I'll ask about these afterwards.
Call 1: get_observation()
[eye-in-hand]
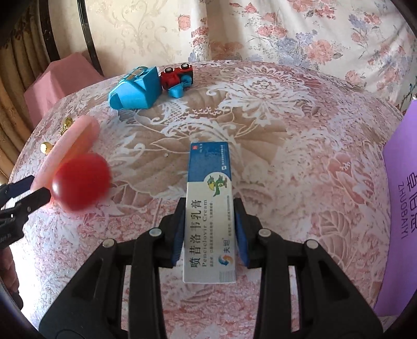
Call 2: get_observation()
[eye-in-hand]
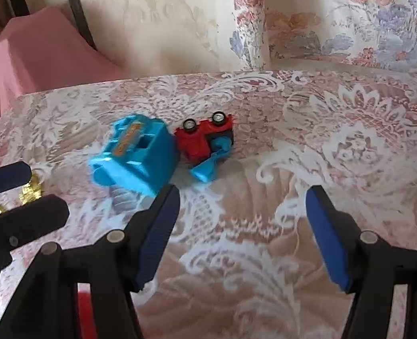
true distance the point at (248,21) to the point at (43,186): 389 millimeters.
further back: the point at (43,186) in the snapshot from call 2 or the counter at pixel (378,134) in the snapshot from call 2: The point at (43,186) in the snapshot from call 2.
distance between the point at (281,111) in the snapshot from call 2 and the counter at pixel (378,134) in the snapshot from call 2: 109 millimeters.
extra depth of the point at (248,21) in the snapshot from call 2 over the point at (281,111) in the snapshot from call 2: 97 millimeters.
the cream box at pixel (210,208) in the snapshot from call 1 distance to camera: 104 millimeters.
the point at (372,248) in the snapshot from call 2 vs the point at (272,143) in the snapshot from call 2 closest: The point at (372,248) in the snapshot from call 2.
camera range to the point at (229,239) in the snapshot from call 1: 93 millimeters.
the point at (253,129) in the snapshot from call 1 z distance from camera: 176 millimeters.
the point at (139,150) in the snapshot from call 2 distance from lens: 188 millimeters.
